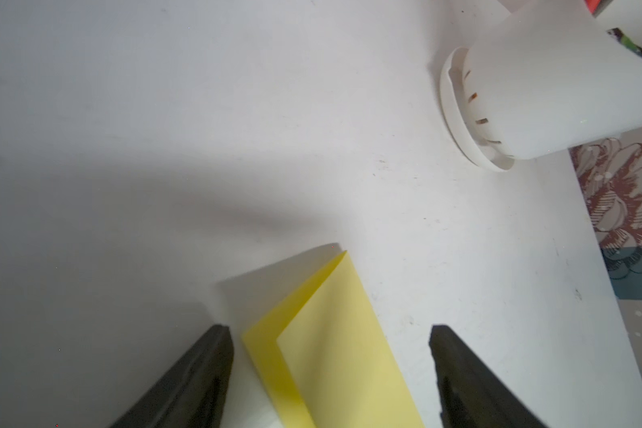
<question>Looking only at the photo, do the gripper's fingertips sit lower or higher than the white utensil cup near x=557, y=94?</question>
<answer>lower</answer>
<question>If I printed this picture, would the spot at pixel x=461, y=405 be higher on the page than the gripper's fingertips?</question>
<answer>no</answer>
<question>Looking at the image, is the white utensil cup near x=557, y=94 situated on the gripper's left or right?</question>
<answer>right</answer>
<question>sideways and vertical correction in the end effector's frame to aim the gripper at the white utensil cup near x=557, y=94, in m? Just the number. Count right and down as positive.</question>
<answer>[0.15, -0.06]</answer>
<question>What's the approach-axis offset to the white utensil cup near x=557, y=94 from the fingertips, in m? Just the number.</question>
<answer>0.12</answer>
